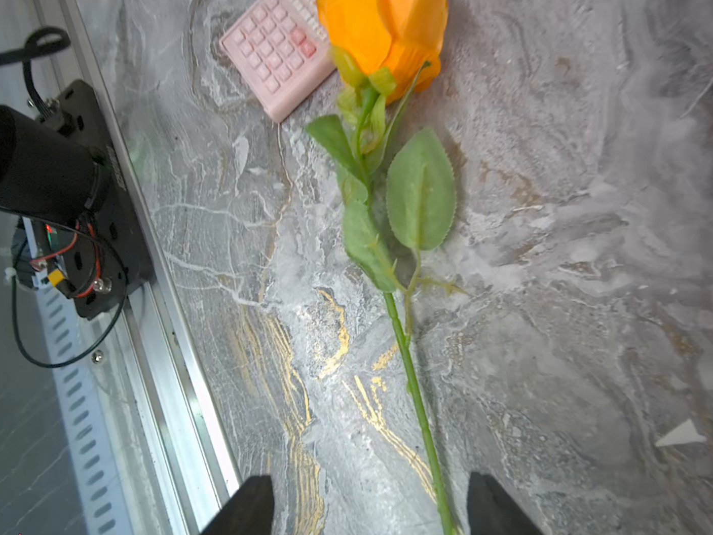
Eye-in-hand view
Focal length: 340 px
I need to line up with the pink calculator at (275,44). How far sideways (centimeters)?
Probably 6.9 cm left.
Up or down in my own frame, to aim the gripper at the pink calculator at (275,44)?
Shift up.
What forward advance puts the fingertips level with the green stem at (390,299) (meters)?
Estimated 0.102 m.
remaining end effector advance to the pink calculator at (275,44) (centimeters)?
Estimated 21.7 cm.
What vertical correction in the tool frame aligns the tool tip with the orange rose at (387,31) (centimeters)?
Move the gripper 12.3 cm up.
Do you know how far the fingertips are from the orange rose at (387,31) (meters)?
The gap is 0.187 m.
